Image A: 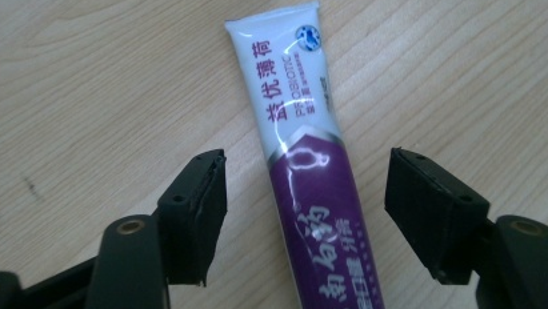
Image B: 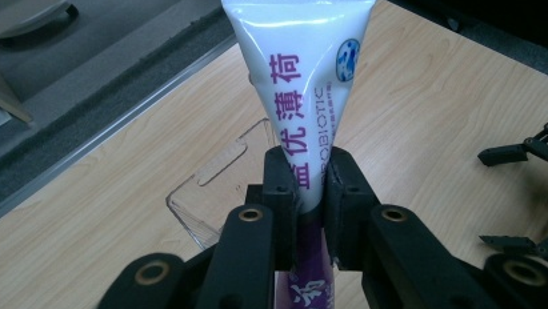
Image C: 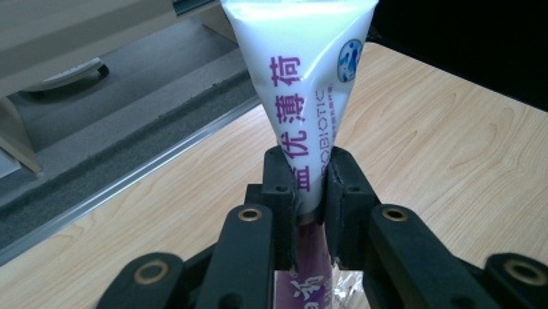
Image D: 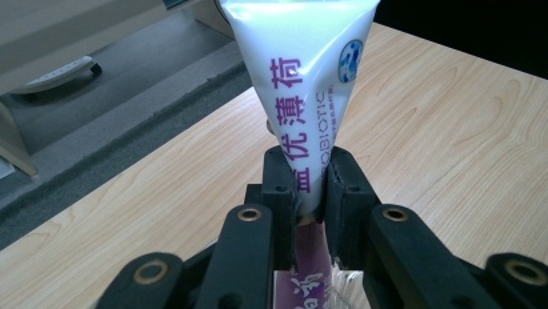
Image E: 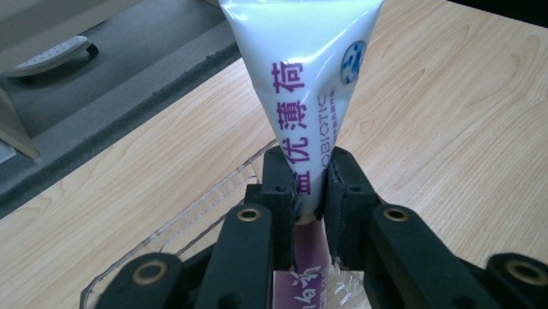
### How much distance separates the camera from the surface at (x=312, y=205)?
3.7 inches or so.

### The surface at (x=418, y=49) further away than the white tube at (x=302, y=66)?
Yes.

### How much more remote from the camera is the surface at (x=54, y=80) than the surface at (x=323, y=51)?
Roughly 54.9 inches farther from the camera.

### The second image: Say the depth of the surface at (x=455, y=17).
46.9 inches from the camera.

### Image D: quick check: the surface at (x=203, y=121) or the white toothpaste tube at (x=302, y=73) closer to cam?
Going with the white toothpaste tube at (x=302, y=73).

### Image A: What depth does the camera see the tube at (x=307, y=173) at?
The camera is 4.6 inches from the tube at (x=307, y=173).

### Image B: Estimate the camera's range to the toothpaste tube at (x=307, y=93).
Maybe 3.2 inches.

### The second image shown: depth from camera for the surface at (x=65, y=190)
14.6 inches.

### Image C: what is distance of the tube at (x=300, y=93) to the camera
Depth: 3.1 inches.

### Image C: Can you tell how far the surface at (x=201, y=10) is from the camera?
About 51.8 inches from the camera.

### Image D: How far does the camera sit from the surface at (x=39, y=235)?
I'd say 11.2 inches.

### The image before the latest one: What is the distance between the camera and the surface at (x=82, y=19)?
Around 40.3 inches.

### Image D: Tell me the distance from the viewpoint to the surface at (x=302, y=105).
Maybe 3.1 inches.

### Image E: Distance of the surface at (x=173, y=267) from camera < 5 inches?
Yes.

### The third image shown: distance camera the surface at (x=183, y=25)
That's 75.3 inches.

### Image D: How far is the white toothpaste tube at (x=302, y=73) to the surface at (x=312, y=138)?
Straight line: 0.7 inches.

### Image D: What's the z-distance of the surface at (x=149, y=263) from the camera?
I'd say 2.4 inches.

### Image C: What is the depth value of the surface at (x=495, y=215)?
10.9 inches from the camera.

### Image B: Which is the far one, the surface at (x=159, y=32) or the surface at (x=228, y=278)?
The surface at (x=159, y=32) is further.

